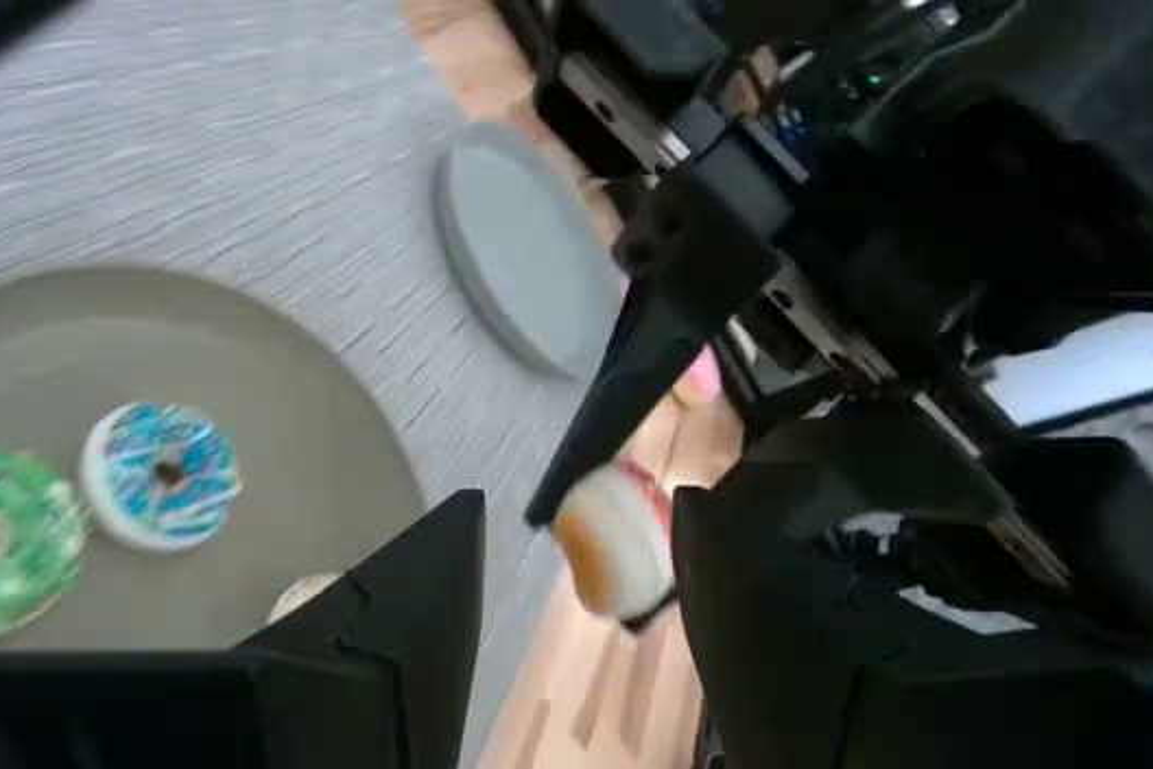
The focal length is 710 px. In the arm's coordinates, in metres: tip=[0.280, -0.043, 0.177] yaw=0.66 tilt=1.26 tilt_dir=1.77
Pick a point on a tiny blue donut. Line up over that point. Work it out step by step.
Tiny blue donut: pixel (158, 470)
Going straight down, the gripper lands at: (35, 712)
Offset right in the image ≈ -0.002 m
Offset up in the image ≈ 0.069 m
Image right, in the arm's axes = (cos(yaw), sin(yaw)) = (cos(0.66), sin(0.66)) = (0.790, 0.613)
Image up, in the arm's axes = (-sin(yaw), cos(yaw)) = (-0.613, 0.790)
Move = offset right × image right + offset up × image up = -0.002 × (0.790, 0.613) + 0.069 × (-0.613, 0.790) = (-0.044, 0.053) m
New position = tip + move = (0.280, -0.043) + (-0.044, 0.053) = (0.236, 0.010) m
Length of the move = √((-0.044)² + 0.053²) = 0.069 m
Lined up already (within 0.02 m)? 0.069 ≥ 0.02, so no
